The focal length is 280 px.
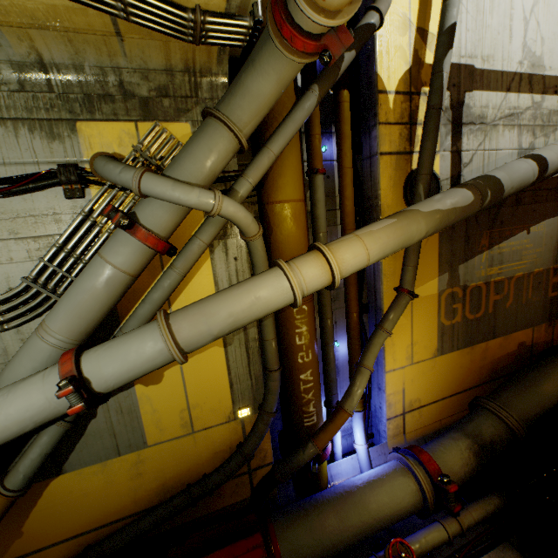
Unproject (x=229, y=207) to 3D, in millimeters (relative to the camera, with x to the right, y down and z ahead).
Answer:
(-571, -823, 3232)

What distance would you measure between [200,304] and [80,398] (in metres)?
1.34

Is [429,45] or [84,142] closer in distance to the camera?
[84,142]

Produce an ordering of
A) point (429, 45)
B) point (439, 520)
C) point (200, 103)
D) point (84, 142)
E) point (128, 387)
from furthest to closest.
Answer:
point (429, 45), point (439, 520), point (128, 387), point (200, 103), point (84, 142)

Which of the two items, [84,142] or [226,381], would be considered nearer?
[84,142]

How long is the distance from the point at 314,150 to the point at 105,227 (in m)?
3.16

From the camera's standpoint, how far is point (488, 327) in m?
6.26

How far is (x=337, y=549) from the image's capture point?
4.01 m

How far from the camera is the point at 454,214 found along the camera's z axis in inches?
151

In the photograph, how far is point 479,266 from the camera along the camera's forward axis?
231 inches

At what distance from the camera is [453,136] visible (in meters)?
5.12

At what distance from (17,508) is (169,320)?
3.62 metres

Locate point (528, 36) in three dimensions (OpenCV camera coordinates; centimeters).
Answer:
(477, -464, 533)

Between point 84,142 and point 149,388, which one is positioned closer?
point 84,142

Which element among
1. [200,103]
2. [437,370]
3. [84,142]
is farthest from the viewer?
[437,370]

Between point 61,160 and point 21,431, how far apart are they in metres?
2.91

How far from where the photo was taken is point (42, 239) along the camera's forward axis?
11.1 ft

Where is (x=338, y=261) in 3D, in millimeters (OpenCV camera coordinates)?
(717, -204, 3352)

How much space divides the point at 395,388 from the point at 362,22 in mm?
6145

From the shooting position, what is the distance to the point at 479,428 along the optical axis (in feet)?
16.6

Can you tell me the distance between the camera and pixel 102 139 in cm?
341

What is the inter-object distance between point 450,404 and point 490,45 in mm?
7159

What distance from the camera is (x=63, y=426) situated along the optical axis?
10.6 ft
